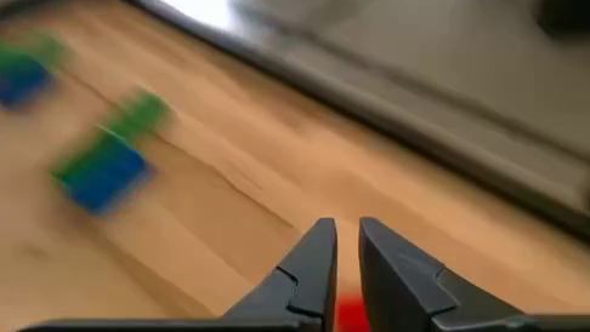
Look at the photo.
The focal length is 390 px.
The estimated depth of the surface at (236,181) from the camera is 34.0 centimeters.
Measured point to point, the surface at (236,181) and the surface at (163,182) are 6.1 centimeters apart.
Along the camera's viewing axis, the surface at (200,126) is 38.2 centimeters out.
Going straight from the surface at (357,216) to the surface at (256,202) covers 8.1 centimeters.
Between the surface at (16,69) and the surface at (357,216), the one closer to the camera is the surface at (357,216).
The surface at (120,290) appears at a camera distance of 28.2 centimeters.
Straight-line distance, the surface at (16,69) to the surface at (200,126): 21.7 centimeters.
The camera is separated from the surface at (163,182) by 34.2 centimeters.
